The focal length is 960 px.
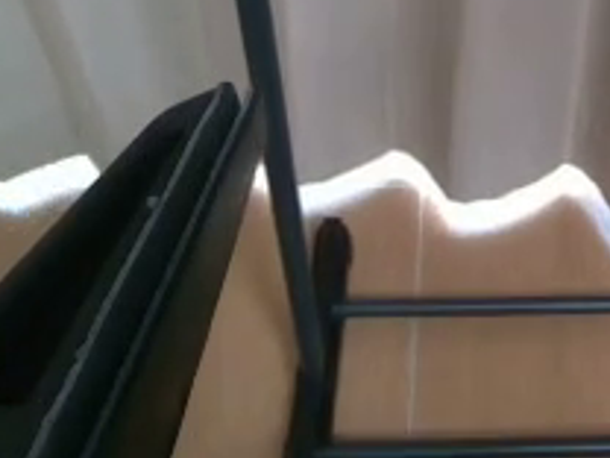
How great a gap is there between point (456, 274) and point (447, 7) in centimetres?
29.6

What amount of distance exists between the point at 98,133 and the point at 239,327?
26.5cm

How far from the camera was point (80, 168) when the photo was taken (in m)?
1.165

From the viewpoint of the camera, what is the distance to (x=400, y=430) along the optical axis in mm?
921

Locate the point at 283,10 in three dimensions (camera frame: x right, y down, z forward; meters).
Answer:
(-0.019, -0.215, 0.955)

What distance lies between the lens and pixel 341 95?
103.8 centimetres

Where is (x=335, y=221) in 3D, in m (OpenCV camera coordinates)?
(0.038, -0.009, 1.086)

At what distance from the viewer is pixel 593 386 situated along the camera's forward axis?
918 millimetres

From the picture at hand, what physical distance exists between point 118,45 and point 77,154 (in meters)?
0.170

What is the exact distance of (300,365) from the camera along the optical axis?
926mm

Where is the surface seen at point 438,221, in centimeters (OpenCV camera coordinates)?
(15.3, -0.8, 109.6)

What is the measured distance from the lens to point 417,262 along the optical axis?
1058 mm

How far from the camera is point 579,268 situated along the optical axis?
1.019 meters

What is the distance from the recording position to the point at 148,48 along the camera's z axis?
104.4 cm

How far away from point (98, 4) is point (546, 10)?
439mm

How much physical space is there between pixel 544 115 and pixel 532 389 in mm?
291

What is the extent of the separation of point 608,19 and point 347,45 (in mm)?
268

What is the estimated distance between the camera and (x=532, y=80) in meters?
0.966
